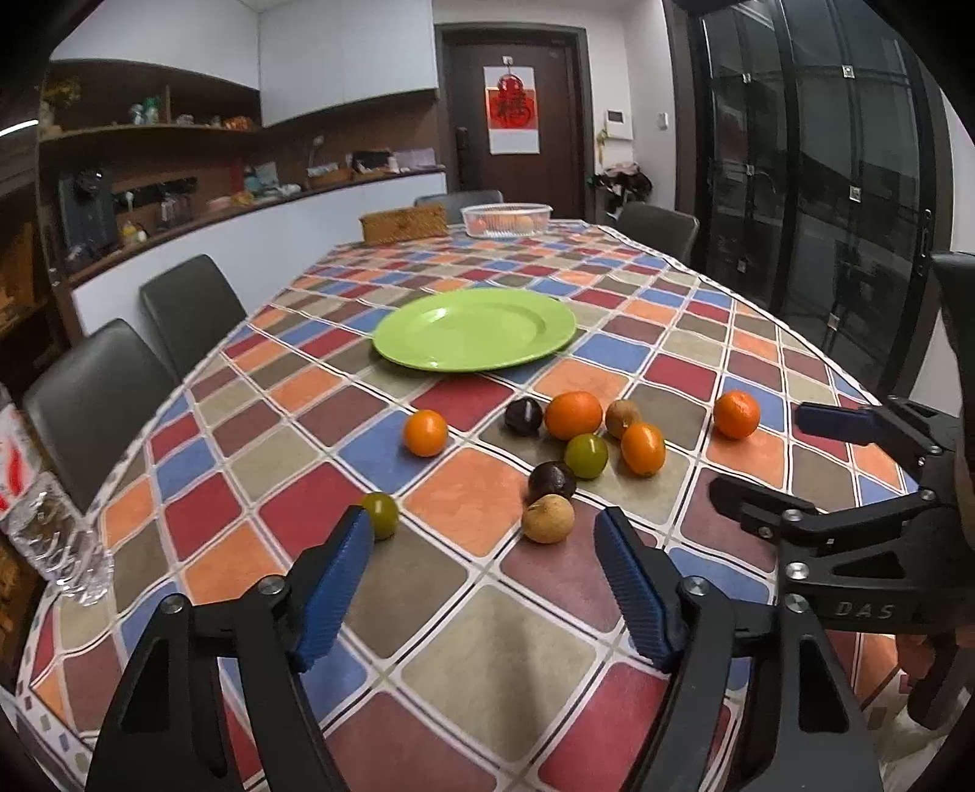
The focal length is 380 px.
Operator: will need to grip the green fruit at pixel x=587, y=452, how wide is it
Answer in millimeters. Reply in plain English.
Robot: Looks like 27 millimetres.
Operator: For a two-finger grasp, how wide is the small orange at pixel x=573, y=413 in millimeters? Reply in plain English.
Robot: I'd estimate 39 millimetres.
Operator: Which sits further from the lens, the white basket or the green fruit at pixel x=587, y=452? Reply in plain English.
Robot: The farther one is the white basket.
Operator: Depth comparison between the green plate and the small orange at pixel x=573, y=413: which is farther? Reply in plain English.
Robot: It's the green plate.
